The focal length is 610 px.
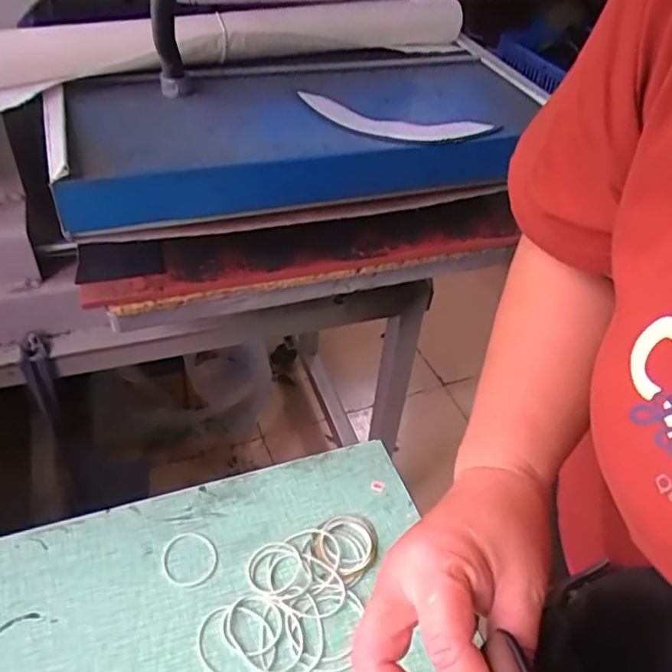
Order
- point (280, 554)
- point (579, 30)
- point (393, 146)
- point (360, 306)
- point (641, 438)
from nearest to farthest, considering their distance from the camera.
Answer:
point (641, 438), point (280, 554), point (393, 146), point (360, 306), point (579, 30)

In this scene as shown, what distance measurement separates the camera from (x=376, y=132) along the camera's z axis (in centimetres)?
56.1

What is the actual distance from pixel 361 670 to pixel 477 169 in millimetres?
479

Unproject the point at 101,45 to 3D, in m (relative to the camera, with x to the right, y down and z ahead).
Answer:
(-0.219, -0.271, 0.568)

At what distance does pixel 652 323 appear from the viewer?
0.851 feet

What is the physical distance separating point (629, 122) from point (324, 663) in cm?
37.7

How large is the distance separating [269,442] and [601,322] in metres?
1.205

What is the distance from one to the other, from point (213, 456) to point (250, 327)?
709 millimetres

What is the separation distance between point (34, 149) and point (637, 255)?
0.579 metres

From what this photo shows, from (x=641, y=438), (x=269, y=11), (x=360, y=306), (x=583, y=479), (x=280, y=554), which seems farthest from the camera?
(x=360, y=306)

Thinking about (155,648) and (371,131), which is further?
(371,131)

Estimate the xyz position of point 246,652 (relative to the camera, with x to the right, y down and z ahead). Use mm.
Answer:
(-62, 218, 419)

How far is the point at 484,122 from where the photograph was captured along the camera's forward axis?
578 mm

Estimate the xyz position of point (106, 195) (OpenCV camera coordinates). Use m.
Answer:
(-0.176, -0.107, 0.465)

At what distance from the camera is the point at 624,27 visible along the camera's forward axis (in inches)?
10.35

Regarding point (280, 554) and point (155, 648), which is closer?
point (155, 648)

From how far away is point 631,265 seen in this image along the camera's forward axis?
0.281 meters

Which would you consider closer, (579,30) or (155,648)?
(155,648)

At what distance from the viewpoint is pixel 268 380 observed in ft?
4.829

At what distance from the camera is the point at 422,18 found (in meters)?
0.733

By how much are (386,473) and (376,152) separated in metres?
0.287

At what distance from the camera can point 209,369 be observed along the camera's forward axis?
1.296 metres

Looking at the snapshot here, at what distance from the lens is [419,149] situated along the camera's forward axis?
566 mm
